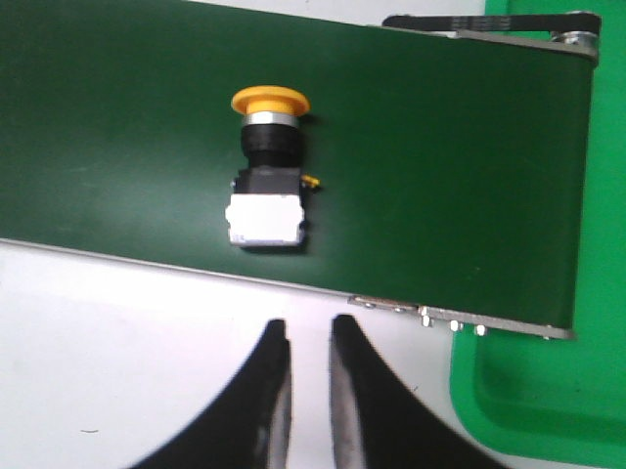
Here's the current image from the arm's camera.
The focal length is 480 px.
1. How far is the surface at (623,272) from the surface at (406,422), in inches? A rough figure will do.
12
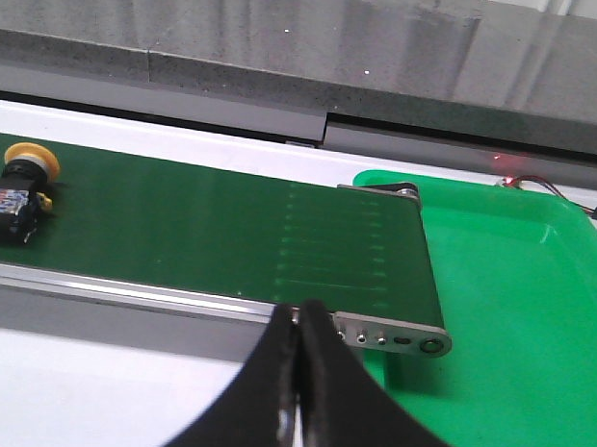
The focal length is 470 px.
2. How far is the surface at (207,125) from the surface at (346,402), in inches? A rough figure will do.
23
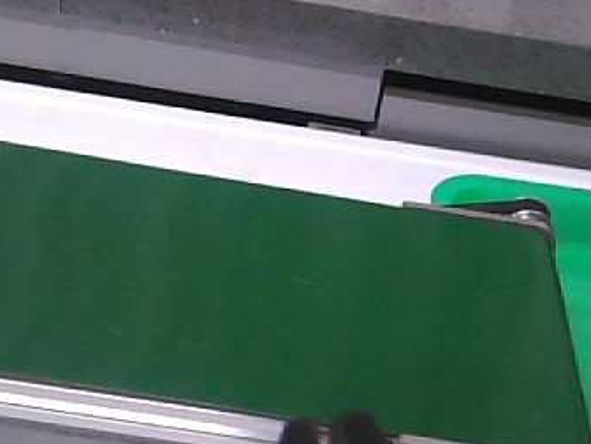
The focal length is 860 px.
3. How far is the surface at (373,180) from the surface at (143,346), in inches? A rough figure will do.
11
